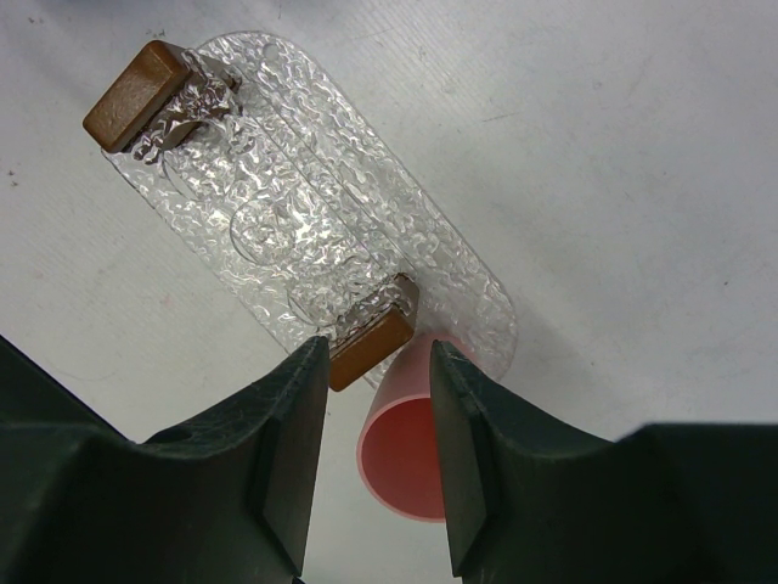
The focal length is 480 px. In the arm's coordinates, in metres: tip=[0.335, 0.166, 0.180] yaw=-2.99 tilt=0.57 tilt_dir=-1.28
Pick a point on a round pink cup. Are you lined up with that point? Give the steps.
Round pink cup: at (398, 462)
Spot straight below the gripper: (405, 238)
Offset right in the picture ≈ 0.002 m
Offset up in the picture ≈ -0.112 m
Picture right, in the arm's axes = (cos(yaw), sin(yaw)) = (cos(-2.99), sin(-2.99)) = (-0.989, -0.151)
Picture up, in the arm's axes = (-sin(yaw), cos(yaw)) = (0.151, -0.989)
Move = offset right × picture right + offset up × picture up = 0.002 × (-0.989, -0.151) + (-0.112) × (0.151, -0.989) = (-0.019, 0.110) m
Goal = tip + move = (0.335, 0.166) + (-0.019, 0.110) = (0.316, 0.276) m
Length of the move = √((-0.019)² + 0.110²) = 0.112 m
Lined up (within 0.02 m)? 0.112 ≥ 0.02, so no
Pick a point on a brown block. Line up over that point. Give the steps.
Brown block: at (158, 72)
Spot straight below the gripper: (405, 238)
Offset right in the picture ≈ -0.113 m
Offset up in the picture ≈ 0.093 m
Picture right, in the arm's axes = (cos(yaw), sin(yaw)) = (cos(-2.99), sin(-2.99)) = (-0.989, -0.151)
Picture up, in the arm's axes = (-sin(yaw), cos(yaw)) = (0.151, -0.989)
Move = offset right × picture right + offset up × picture up = -0.113 × (-0.989, -0.151) + 0.093 × (0.151, -0.989) = (0.126, -0.075) m
Goal = tip + move = (0.335, 0.166) + (0.126, -0.075) = (0.461, 0.091) m
Length of the move = √(0.126² + (-0.075)²) = 0.147 m
Already lined up (within 0.02 m)? 0.147 ≥ 0.02, so no
